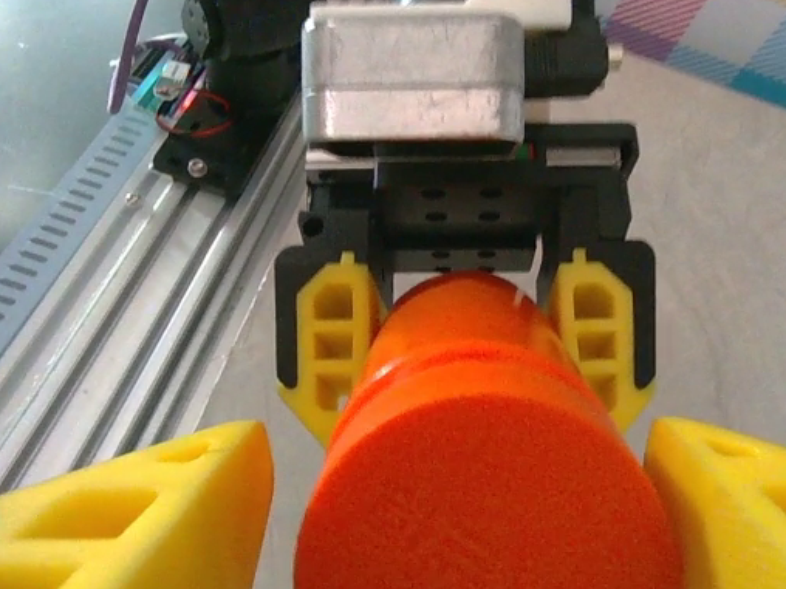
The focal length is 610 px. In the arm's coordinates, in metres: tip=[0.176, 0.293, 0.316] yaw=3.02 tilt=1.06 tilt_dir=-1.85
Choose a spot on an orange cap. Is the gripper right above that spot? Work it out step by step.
Orange cap: pixel (478, 475)
Where the gripper would land: (455, 455)
Error right in the picture ≈ -0.003 m
Error up in the picture ≈ -0.007 m
Picture right, in the arm's axes = (cos(yaw), sin(yaw)) = (cos(3.02), sin(3.02)) = (-0.993, 0.121)
Picture up, in the arm's axes = (-sin(yaw), cos(yaw)) = (-0.121, -0.993)
Move = error right · picture right + error up · picture up = -0.003 · (-0.993, 0.121) + (-0.007) · (-0.121, -0.993) = (0.004, 0.007) m
New position = tip + move = (0.176, 0.293) + (0.004, 0.007) = (0.180, 0.300) m
Distance to move = √(0.004² + 0.007²) = 0.008 m
Lined up (within 0.02 m)? 0.008 < 0.02, so yes
